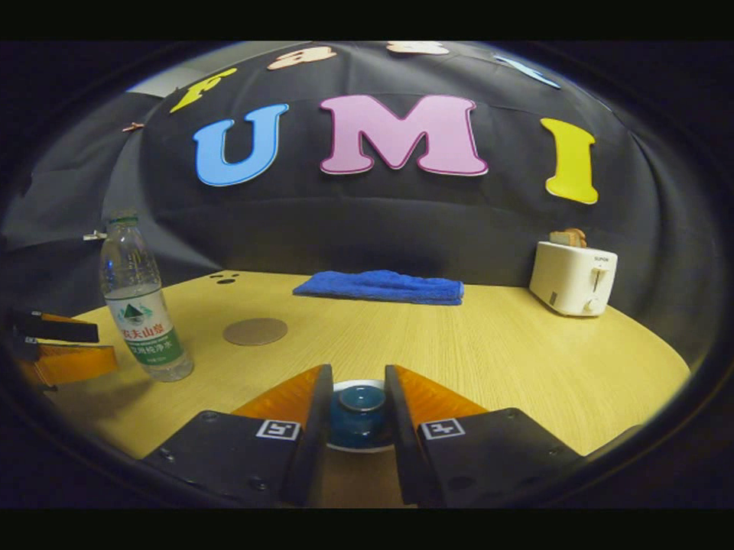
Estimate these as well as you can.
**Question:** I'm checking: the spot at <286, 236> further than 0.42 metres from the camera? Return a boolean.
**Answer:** true

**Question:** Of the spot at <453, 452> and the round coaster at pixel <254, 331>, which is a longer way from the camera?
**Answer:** the round coaster at pixel <254, 331>

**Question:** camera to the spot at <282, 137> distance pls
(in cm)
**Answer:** approximately 53.8 centimetres

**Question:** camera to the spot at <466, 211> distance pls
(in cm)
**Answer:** approximately 54.1 centimetres

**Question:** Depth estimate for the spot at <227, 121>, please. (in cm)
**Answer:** approximately 52.1 centimetres

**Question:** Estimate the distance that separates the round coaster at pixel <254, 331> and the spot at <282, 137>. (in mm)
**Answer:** approximately 562 millimetres

